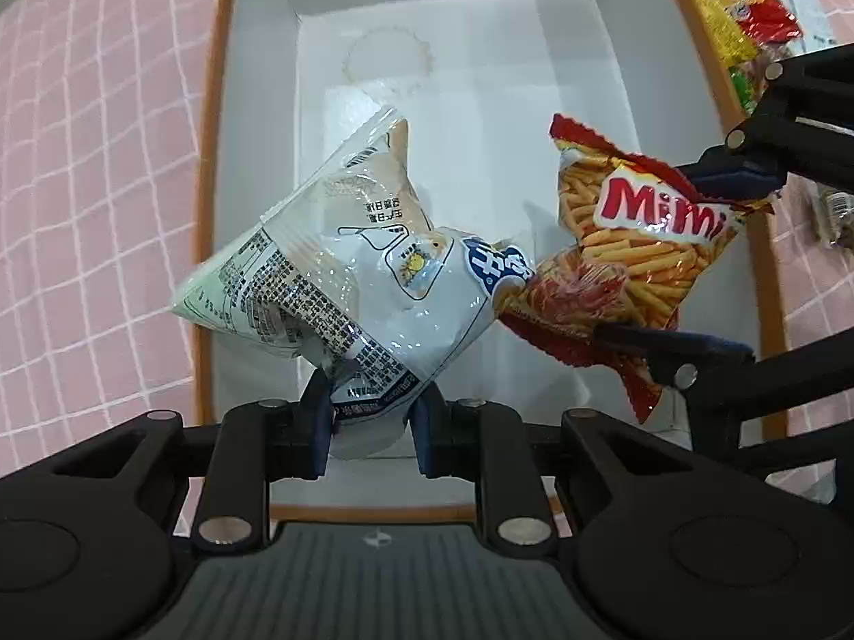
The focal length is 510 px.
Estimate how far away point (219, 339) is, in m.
0.186
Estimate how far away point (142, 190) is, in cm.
31.9
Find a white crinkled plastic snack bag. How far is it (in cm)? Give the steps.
Location: (345, 278)
Opposite edges: (279, 204), (435, 377)
Size in pixels = sqrt((435 - 279)^2 + (377 - 204)^2) = 233 px
True size ≈ 6.0 cm
Distance from the camera = focal length * true size / size in pixels = 510 * 6.0 / 233 = 13.1 cm
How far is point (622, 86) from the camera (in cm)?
27.9
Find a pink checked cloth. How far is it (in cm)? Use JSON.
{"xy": [76, 164], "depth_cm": 33.6}
